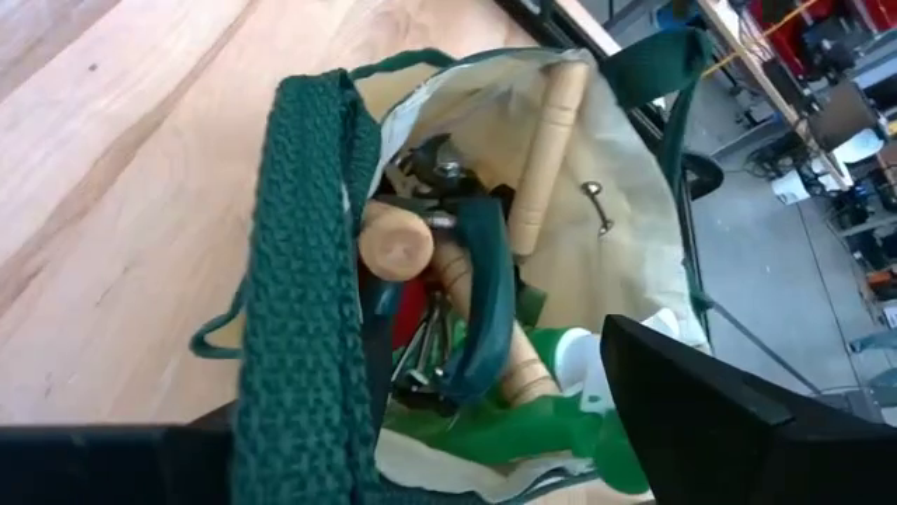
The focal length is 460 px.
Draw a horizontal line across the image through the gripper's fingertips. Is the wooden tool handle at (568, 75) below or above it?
above
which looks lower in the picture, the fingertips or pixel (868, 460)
pixel (868, 460)
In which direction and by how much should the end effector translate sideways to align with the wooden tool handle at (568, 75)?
right: 4.2 cm
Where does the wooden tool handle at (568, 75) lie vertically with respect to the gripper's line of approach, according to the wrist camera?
up: 6.0 cm
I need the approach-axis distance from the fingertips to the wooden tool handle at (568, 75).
12.4 cm
